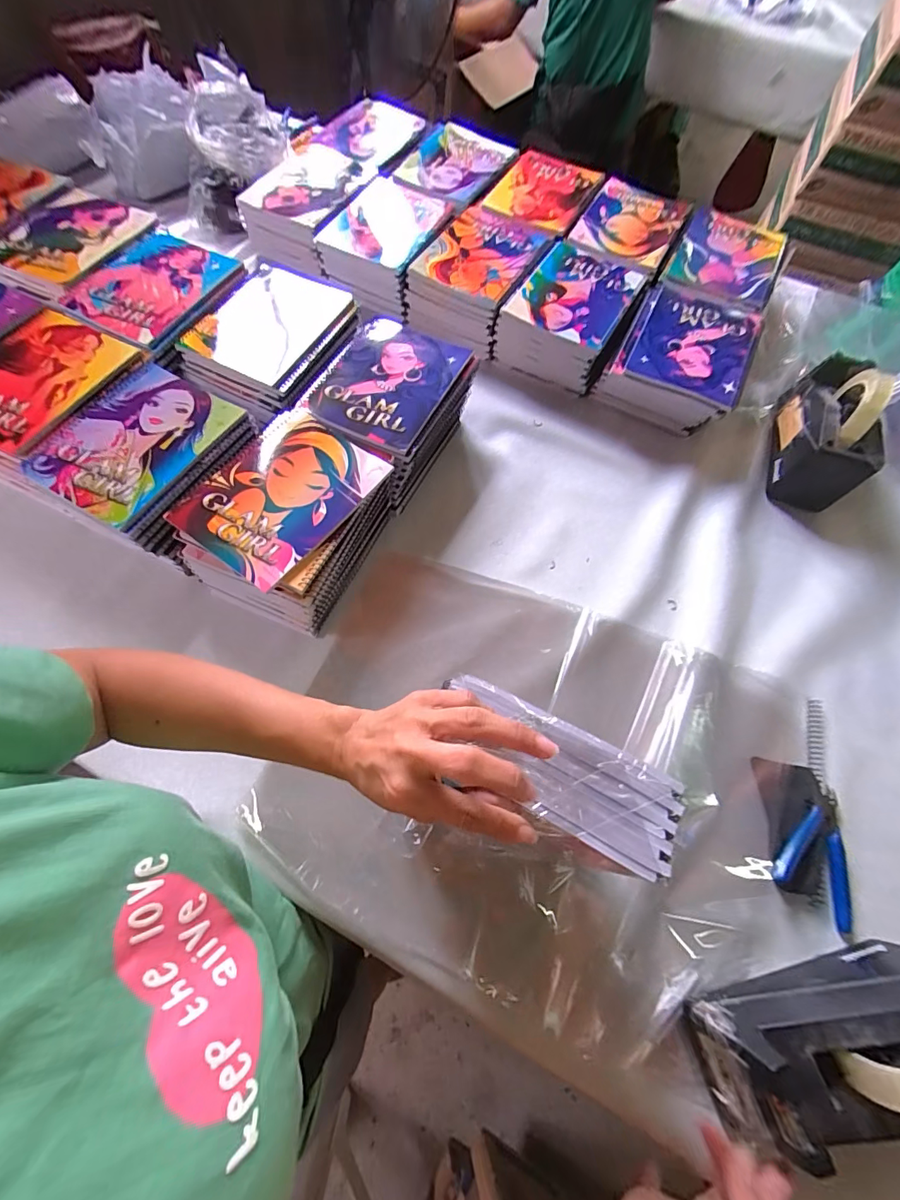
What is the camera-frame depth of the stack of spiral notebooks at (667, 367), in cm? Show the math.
Edge pixels: (621, 345), (743, 390)
Physical span across the view ≈ 19.3 cm
Apparent span = √((743 - 621)² + (390 - 345)²) = 130 px
Focal length ≈ 440 px
Distance = focal length · physical span / apparent span = 440 · 19.3 / 130 = 65.3 cm
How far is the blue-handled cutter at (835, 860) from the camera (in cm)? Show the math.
Edge pixels: (826, 794), (844, 942)
Physical span across the view ≈ 14.4 cm
Apparent span = √((844 - 826)² + (942 - 794)²) = 149 px
Distance = focal length · physical span / apparent span = 440 · 14.4 / 149 = 42.5 cm
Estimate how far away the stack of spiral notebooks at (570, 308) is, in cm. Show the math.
Edge pixels: (593, 254), (536, 378)
Physical span across the view ≈ 21.4 cm
Apparent span = √((593 - 536)² + (378 - 254)²) = 136 px
Distance = focal length · physical span / apparent span = 440 · 21.4 / 136 = 69.2 cm
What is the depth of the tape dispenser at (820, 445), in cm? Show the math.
Edge pixels: (829, 357), (829, 507)
Physical span across the view ≈ 20.1 cm
Apparent span = 507 - 357 = 150 px
Distance = focal length · physical span / apparent span = 440 · 20.1 / 150 = 59.0 cm
